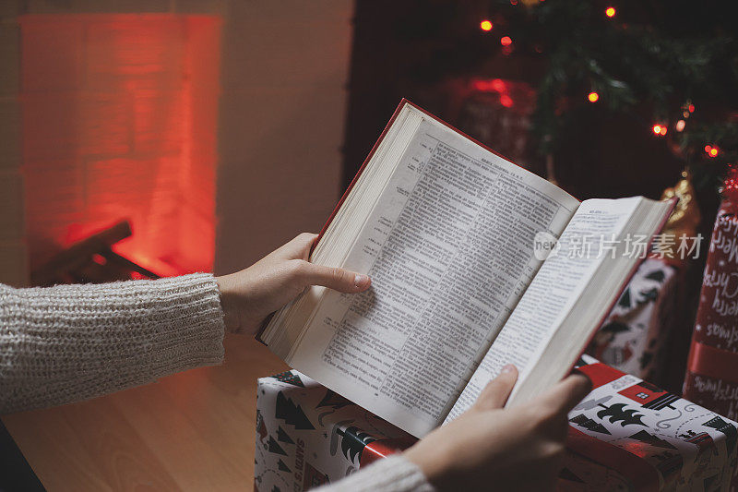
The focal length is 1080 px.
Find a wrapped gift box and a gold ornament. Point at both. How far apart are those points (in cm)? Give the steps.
Wrapped gift box: pixel (641, 321), depth: about 100.7 cm
Gold ornament: pixel (681, 214), depth: about 106.9 cm
Gap across the image: about 11.6 cm
Depth gap = 106.9 - 100.7 = 6.2 cm
Distance = sqrt(gap across the image^2 + depth gap^2) = sqrt(11.6^2 + 6.2^2) = 13.2 cm
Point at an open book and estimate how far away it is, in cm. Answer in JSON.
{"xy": [458, 277], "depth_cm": 67.5}
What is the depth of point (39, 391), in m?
0.67
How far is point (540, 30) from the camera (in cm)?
110.4
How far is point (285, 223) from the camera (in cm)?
130.2
